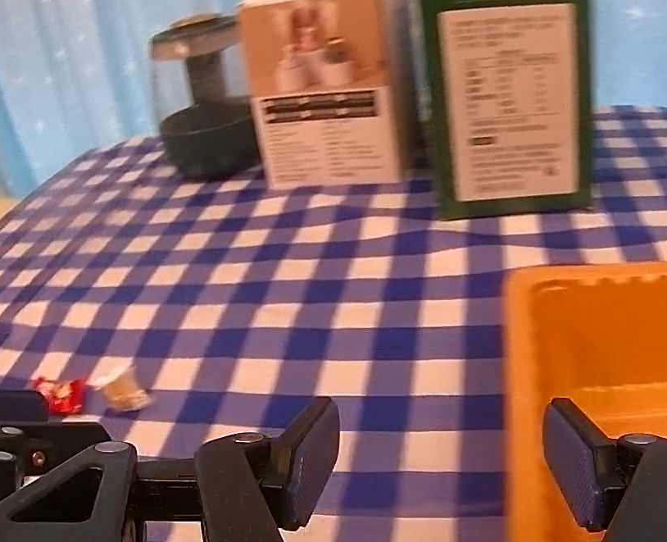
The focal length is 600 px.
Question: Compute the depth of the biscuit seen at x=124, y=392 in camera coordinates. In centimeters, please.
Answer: It's about 36.9 centimeters away.

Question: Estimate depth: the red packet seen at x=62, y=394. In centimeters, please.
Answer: It's roughly 37.2 centimeters from the lens.

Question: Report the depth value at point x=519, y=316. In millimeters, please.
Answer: Approximately 276 millimeters.

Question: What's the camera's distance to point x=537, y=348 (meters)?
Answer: 0.273 meters, roughly.

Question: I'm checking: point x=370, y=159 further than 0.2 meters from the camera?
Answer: yes

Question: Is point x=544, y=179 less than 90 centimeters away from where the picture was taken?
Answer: yes

